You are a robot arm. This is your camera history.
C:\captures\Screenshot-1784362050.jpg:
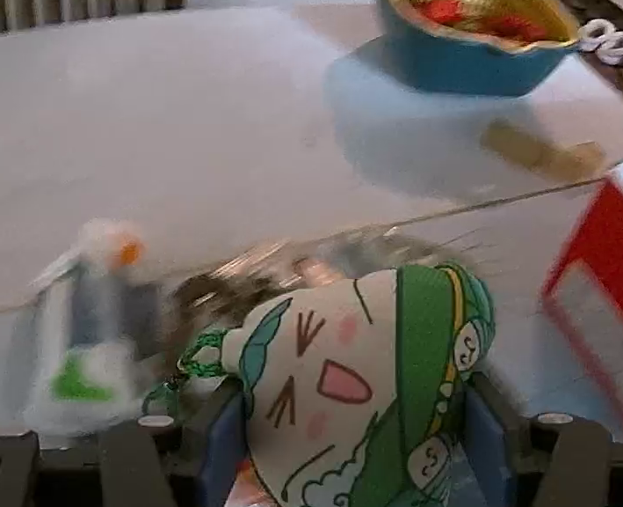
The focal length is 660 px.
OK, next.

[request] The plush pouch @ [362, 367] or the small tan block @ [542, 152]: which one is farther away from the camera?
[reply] small tan block
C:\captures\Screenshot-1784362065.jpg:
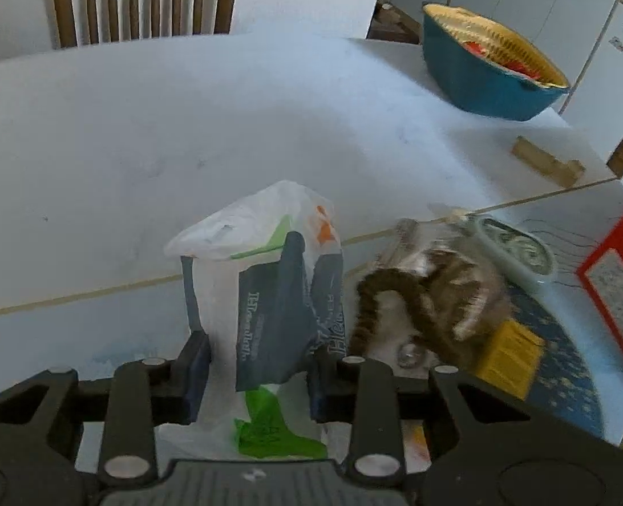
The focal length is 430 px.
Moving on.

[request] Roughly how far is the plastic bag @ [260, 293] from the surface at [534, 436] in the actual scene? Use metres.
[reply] 0.084
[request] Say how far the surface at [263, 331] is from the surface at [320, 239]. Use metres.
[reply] 0.037
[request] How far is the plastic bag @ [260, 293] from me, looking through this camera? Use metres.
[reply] 0.125
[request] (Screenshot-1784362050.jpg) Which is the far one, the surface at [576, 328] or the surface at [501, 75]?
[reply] surface at [501, 75]
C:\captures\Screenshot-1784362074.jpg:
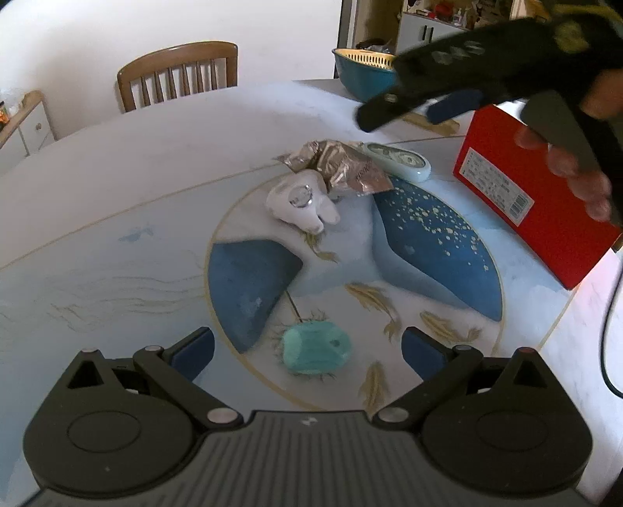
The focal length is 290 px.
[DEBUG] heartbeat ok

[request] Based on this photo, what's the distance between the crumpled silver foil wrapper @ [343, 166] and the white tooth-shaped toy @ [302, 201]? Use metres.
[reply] 0.046
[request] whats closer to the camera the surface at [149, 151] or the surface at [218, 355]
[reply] surface at [218, 355]
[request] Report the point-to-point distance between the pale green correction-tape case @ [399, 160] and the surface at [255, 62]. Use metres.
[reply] 1.069
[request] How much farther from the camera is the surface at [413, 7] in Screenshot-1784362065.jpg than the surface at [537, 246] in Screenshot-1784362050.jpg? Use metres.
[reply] 2.115
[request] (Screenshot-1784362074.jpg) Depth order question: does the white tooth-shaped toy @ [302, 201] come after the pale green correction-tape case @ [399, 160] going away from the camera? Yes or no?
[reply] No.
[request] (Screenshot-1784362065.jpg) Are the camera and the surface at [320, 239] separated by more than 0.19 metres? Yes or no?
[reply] No.
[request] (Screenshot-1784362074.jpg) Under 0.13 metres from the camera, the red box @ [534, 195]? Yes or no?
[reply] No.
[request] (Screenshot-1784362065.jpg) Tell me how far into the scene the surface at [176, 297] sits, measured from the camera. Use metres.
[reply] 0.232
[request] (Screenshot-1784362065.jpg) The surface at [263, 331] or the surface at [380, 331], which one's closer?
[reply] surface at [263, 331]
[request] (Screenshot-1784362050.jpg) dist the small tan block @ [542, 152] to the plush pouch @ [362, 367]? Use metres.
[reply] 0.420
